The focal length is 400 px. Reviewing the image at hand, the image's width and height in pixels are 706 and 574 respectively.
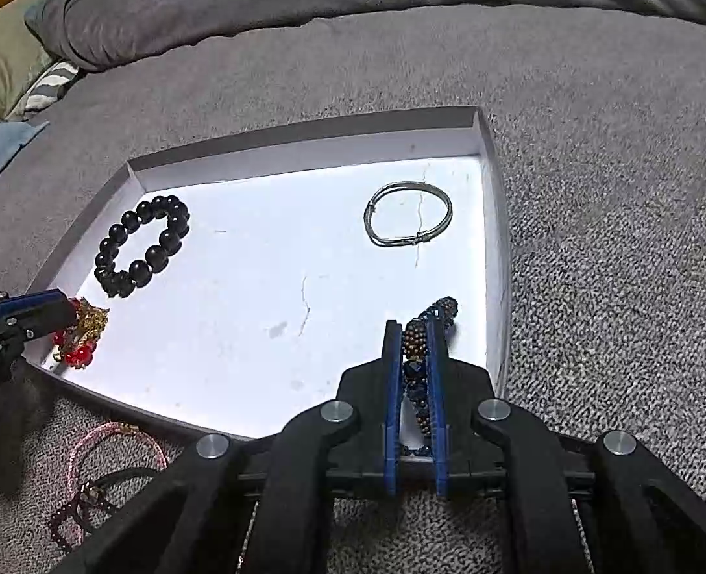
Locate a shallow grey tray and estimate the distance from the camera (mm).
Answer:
(312,130), 241 mm

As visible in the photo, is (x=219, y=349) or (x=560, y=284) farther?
(x=219, y=349)

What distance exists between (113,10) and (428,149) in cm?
107.2

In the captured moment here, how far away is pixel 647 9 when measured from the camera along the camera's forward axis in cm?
36.4

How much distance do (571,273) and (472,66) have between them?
256mm

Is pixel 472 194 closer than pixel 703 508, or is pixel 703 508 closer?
pixel 703 508

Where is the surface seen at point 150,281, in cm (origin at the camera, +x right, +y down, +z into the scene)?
(-13.2, 0.0, 23.6)

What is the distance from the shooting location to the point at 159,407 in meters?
0.175

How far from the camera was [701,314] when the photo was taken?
0.127m

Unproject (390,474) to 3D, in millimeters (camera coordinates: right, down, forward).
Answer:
(6, 36, 71)

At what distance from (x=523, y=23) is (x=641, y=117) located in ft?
0.839

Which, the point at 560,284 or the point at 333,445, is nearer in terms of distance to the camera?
the point at 333,445

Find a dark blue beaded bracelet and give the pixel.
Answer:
(415,340)

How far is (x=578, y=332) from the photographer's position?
0.144 meters

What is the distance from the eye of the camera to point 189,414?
16.9 cm

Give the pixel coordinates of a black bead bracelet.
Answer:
(143,244)

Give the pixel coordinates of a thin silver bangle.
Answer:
(409,215)

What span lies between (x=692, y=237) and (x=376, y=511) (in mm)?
198

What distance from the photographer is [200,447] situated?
0.074 m

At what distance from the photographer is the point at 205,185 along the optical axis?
28.8cm

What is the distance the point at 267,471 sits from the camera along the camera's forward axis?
0.074m
